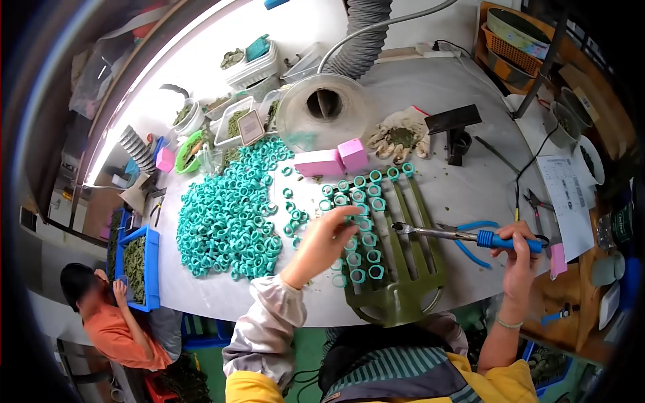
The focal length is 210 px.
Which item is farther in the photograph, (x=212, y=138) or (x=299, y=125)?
(x=212, y=138)

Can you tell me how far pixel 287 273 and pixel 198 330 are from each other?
1675 mm

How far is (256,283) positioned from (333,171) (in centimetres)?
31.4

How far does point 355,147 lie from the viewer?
0.44 metres

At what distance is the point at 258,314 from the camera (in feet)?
0.95

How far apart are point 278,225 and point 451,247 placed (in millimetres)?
406

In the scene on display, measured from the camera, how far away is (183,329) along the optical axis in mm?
863

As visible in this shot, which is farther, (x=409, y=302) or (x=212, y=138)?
(x=212, y=138)

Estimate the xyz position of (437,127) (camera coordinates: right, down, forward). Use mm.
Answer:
(244, -196, 409)

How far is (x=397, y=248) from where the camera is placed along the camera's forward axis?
1.276 feet

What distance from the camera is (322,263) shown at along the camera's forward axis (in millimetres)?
307

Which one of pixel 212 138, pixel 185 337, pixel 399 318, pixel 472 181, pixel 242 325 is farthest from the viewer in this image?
pixel 185 337

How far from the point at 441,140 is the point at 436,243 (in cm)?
27.4

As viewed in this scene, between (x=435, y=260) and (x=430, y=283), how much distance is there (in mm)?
46

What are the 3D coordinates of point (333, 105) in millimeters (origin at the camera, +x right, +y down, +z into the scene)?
(4, -321, 572)

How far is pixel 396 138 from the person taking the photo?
0.49 meters

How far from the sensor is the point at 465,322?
35.33 inches

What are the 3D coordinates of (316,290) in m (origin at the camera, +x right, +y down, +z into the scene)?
(-0.036, 0.176, 0.439)

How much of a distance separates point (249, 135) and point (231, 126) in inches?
7.91

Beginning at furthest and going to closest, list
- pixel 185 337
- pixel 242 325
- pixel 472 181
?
1. pixel 185 337
2. pixel 472 181
3. pixel 242 325

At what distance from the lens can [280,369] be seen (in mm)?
267

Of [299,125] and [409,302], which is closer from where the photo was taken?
[409,302]

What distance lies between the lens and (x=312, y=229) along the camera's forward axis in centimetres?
32.3
